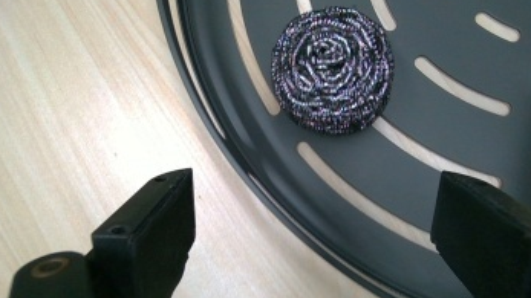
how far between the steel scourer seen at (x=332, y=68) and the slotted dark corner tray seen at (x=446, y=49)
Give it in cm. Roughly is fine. 8 centimeters
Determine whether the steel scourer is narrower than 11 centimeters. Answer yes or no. yes
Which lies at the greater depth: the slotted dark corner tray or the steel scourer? the slotted dark corner tray
